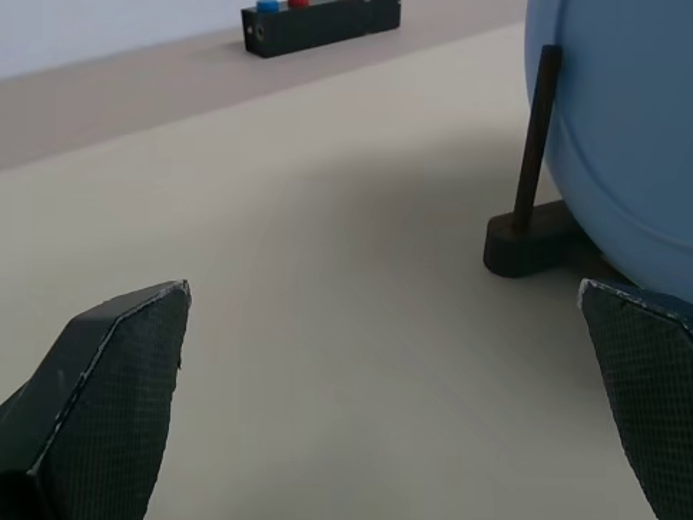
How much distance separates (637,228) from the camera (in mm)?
196

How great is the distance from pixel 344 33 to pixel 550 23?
423 mm

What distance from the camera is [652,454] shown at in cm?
8.1

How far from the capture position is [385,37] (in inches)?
23.44

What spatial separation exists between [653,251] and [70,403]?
190mm

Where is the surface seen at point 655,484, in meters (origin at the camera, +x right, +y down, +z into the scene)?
(0.044, 0.032, 0.081)

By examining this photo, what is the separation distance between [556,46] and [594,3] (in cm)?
1.9

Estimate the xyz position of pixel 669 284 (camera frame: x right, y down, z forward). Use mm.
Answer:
(108, 8, 190)

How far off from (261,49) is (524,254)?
0.400 m

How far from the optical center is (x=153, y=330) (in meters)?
0.085

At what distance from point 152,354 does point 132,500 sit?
0.020m

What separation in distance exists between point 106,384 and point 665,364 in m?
0.073

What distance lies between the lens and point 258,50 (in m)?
0.554

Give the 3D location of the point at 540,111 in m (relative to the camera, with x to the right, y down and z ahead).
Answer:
(0.075, -0.058, 0.218)

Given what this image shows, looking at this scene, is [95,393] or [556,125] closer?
[95,393]

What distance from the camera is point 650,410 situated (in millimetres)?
82

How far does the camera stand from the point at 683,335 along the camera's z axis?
7.4 cm

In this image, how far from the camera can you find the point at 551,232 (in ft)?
0.817

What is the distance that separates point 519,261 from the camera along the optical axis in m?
0.250
